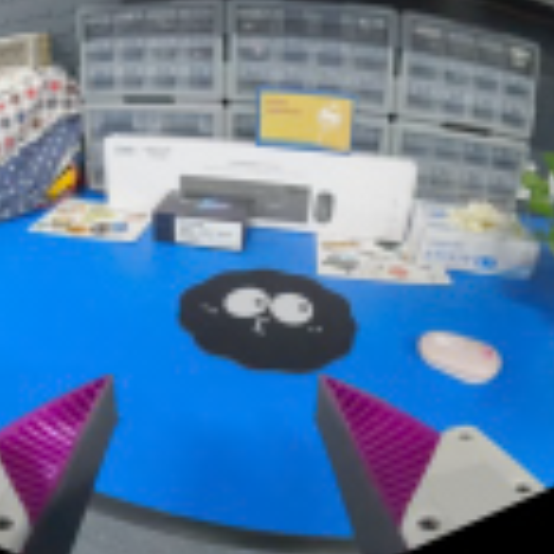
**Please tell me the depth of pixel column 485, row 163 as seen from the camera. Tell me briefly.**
The camera is 67.8 centimetres from pixel column 485, row 163.

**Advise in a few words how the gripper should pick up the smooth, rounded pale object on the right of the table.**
Grip it gently by its sides.

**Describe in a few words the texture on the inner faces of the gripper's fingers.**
Parallel ridges

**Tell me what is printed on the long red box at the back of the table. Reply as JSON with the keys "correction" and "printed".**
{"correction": "The long box is white, not red.", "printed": "a dark keyboard and a mouse"}

